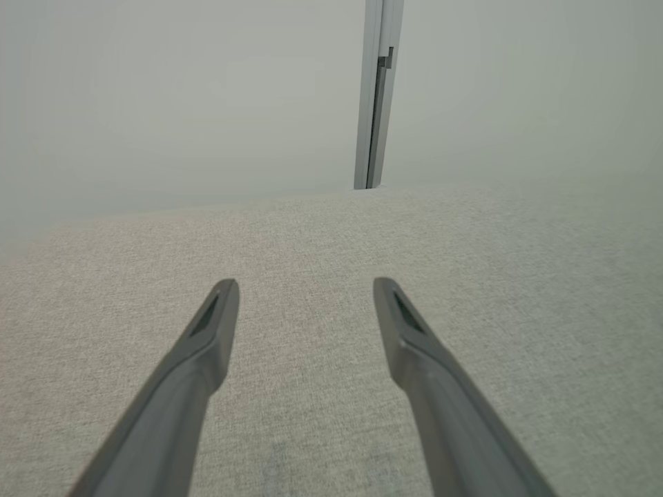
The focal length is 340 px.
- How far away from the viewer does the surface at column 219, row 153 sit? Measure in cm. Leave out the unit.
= 62
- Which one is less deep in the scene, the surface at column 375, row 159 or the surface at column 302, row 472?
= surface at column 302, row 472
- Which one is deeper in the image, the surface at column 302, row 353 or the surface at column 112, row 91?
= surface at column 112, row 91
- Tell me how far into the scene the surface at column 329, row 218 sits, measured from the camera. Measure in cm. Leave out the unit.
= 34
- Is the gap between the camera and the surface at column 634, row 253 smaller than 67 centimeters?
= Yes.
